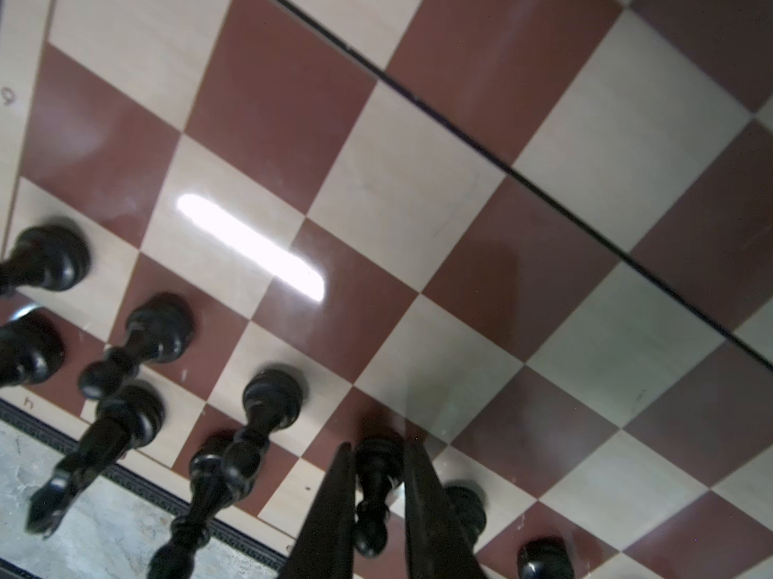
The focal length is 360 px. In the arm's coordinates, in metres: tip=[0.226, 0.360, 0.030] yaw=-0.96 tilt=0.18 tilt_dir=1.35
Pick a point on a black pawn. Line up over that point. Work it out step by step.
Black pawn: pixel (374, 495)
Where the gripper would land: (373, 461)
Gap right in the picture ≈ 0.001 m
Gap up in the picture ≈ -0.002 m
Picture right, in the arm's axes = (cos(yaw), sin(yaw)) = (cos(-0.96), sin(-0.96)) = (0.574, -0.819)
Picture up, in the arm's axes = (-sin(yaw), cos(yaw)) = (0.819, 0.574)
Move = gap right × picture right + gap up × picture up = 0.001 × (0.574, -0.819) + (-0.002) × (0.819, 0.574) = (-0.001, -0.002) m
Target = tip + move = (0.226, 0.360) + (-0.001, -0.002) = (0.225, 0.358) m
Distance to move = √((-0.001)² + (-0.002)²) = 0.002 m
Lined up already (within 0.02 m)? 0.002 < 0.02, so yes
